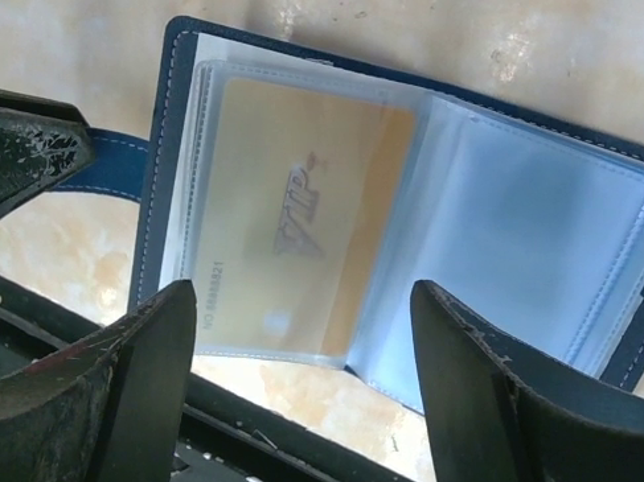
Along the gripper's pointing direction, the gold card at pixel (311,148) lies ahead of the fingertips by 4.0 centimeters.
Along the gripper's pointing direction, the card holder at pixel (347,181) lies ahead of the fingertips by 3.5 centimeters.
To line the gripper up with the gold card, it needs to move 0.2 centimeters right.
To center on the card holder at pixel (347,181), the arm must translate right.
